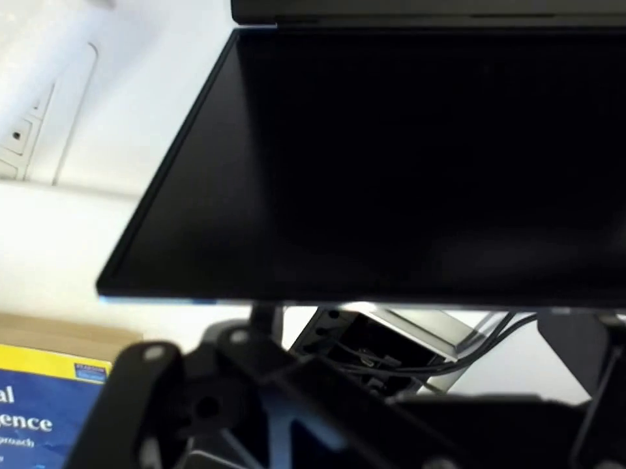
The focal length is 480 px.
viewer distance to point x=190, y=404: 4.4 inches
nearest pick (point x=223, y=403, point x=60, y=411): point x=223, y=403
d(point x=29, y=445, point x=155, y=385): 14.9 inches
Euclidean distance point x=60, y=411 to point x=132, y=180: 7.5 inches
farther from lens, point x=155, y=385 or point x=29, y=445: point x=29, y=445
distance camera to point x=413, y=337: 15.0 inches
depth reading for point x=132, y=180: 13.5 inches
